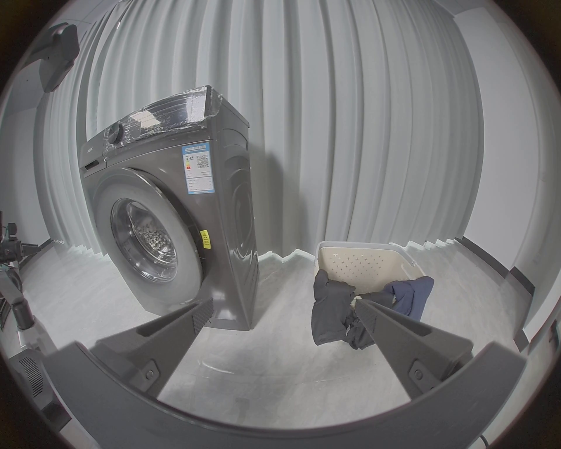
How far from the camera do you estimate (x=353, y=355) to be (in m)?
0.445

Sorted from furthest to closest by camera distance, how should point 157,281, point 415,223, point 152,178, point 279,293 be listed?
point 415,223, point 279,293, point 157,281, point 152,178

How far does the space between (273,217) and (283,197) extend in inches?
6.64

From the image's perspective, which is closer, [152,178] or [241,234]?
[152,178]

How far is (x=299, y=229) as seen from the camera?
1.055 metres

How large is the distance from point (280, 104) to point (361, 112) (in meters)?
0.466

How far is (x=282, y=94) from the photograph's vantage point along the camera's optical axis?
638 mm

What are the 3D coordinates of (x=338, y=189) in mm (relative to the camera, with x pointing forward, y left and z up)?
(901, -361, 214)

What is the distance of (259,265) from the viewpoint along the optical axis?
3.253ft

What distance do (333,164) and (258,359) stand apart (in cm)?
105.4

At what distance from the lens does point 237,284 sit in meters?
0.447

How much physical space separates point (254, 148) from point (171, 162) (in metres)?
0.581

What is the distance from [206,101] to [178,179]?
18.0 cm

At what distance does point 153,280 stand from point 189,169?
16.35 inches

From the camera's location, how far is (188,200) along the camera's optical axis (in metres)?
0.322

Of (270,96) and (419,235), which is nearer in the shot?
(270,96)

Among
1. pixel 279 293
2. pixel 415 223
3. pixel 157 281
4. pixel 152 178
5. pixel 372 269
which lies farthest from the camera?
pixel 415 223

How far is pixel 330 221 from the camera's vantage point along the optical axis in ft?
3.315

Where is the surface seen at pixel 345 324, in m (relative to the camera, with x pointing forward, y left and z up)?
(0.365, -0.185, -0.284)

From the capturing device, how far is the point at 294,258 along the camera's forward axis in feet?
3.485

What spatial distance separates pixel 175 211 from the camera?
0.945ft

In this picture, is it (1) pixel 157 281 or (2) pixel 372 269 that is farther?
(2) pixel 372 269

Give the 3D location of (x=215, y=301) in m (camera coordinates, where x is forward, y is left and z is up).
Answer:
(0.470, 0.227, -0.269)
